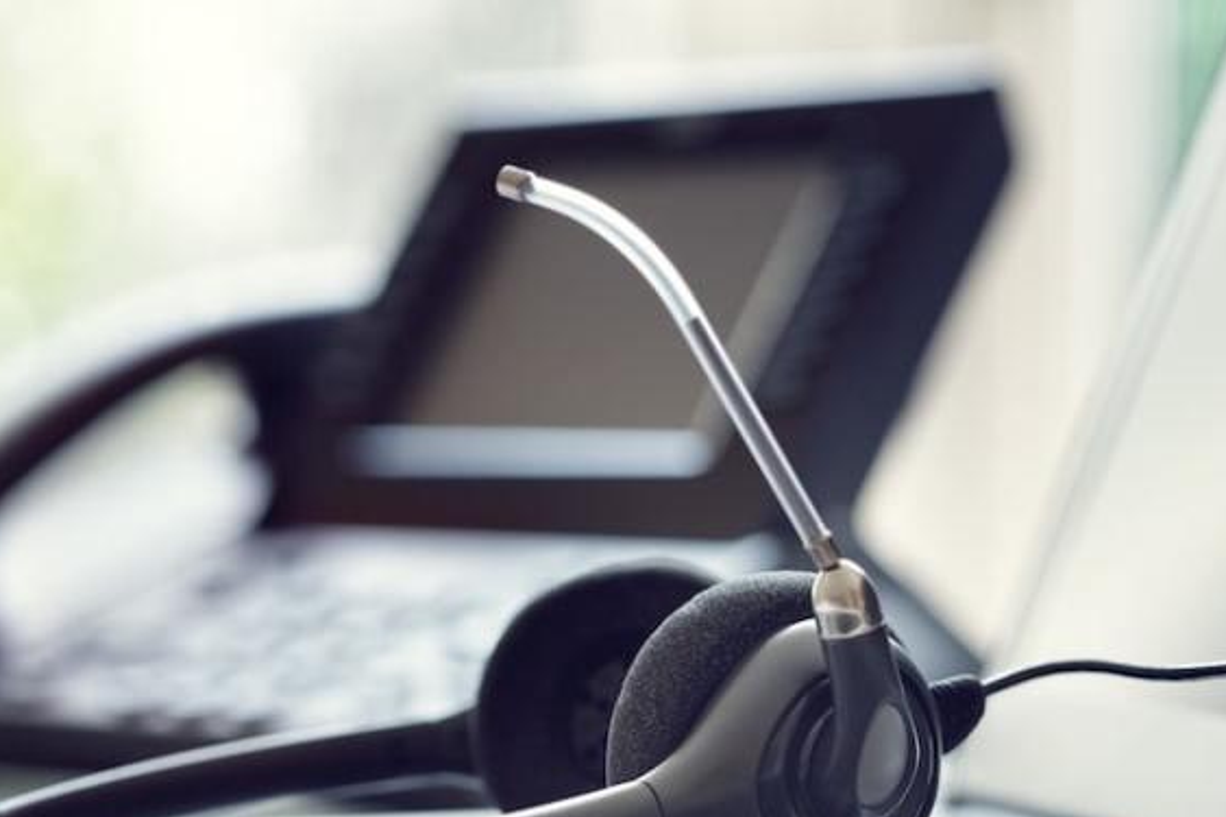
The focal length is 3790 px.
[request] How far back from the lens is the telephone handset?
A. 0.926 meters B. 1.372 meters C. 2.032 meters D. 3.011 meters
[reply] A
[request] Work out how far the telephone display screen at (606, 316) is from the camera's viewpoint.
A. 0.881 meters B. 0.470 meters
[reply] A
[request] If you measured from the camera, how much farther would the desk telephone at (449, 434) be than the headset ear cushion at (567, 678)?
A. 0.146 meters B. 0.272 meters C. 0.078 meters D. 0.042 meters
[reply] B
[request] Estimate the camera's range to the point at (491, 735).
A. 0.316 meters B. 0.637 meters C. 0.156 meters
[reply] B
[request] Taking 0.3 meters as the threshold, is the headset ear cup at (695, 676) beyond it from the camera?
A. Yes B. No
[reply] A
